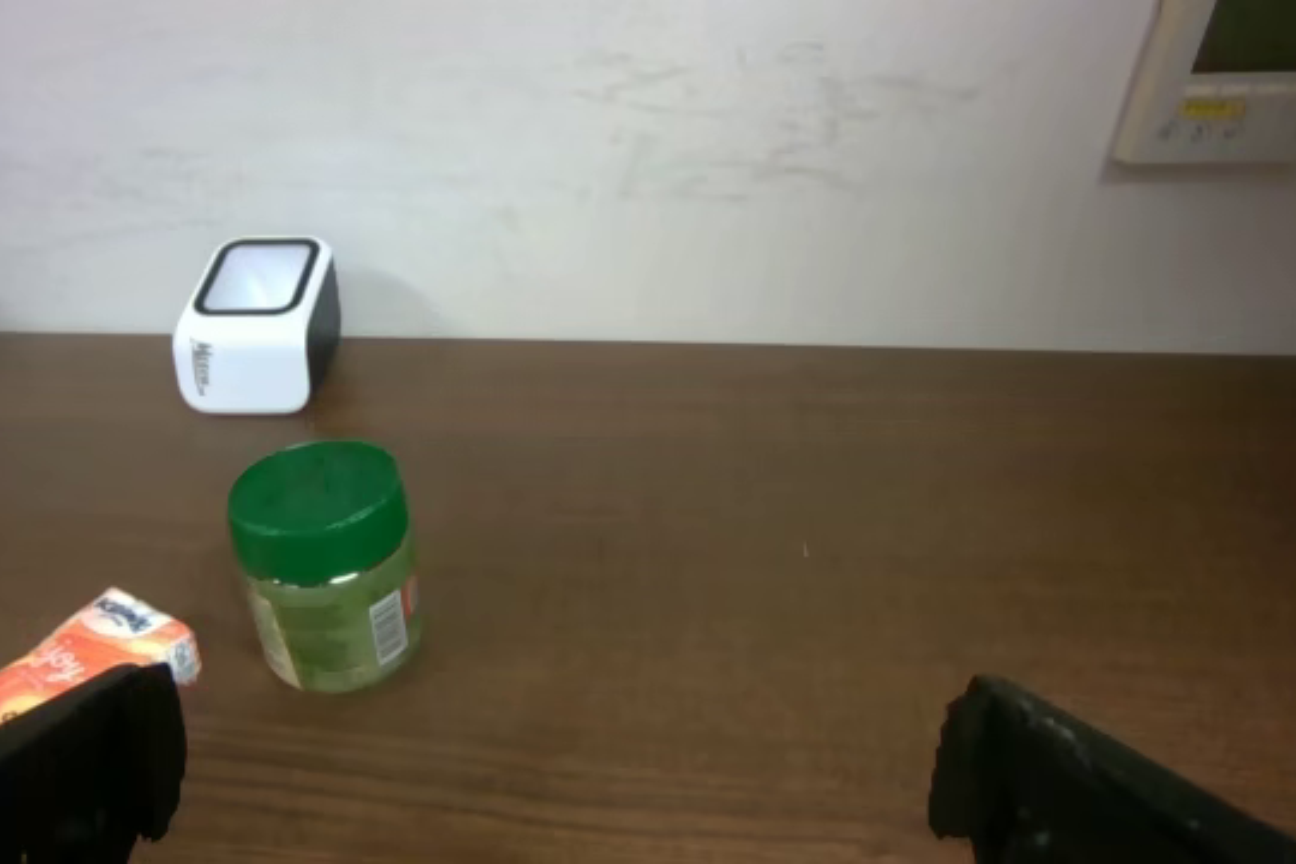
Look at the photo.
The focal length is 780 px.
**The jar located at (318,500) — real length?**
Around 100 mm

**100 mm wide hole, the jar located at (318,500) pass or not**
Yes

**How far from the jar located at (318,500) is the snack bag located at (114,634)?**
Around 102 mm

